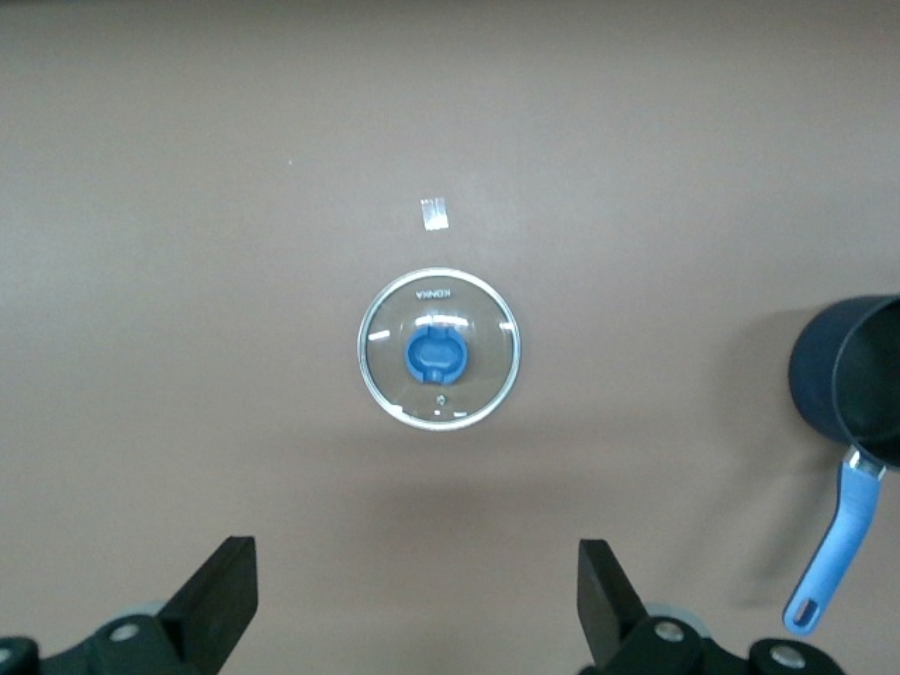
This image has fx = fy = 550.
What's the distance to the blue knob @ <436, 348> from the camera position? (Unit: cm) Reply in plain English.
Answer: The camera is separated from the blue knob @ <436, 348> by 54.4 centimeters.
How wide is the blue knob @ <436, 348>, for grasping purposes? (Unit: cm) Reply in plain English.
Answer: Width-wise, the blue knob @ <436, 348> comes in at 6.2 centimeters.
